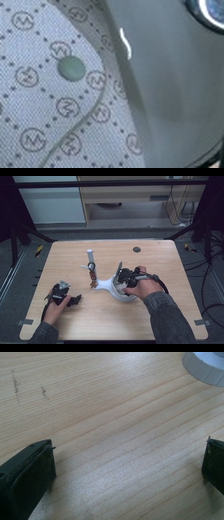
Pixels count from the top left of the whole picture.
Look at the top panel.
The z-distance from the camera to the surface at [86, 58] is 5.8 inches.
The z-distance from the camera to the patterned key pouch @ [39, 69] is 5.4 inches.
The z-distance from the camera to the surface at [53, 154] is 5.0 inches.
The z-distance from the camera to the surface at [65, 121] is 5.1 inches.
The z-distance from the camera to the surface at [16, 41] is 5.5 inches.
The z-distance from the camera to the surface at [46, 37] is 5.7 inches.
